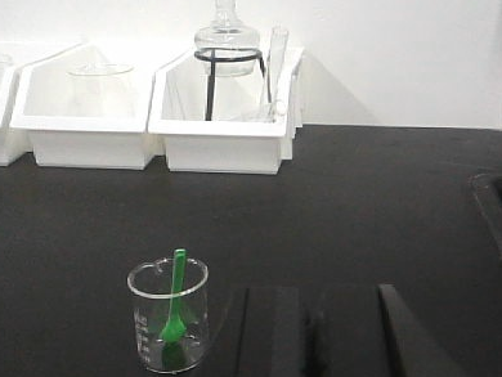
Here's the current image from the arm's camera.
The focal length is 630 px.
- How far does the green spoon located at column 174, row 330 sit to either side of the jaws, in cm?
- Left by 8.3 centimeters.
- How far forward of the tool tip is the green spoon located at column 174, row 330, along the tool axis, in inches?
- Roughly 9.1 inches.
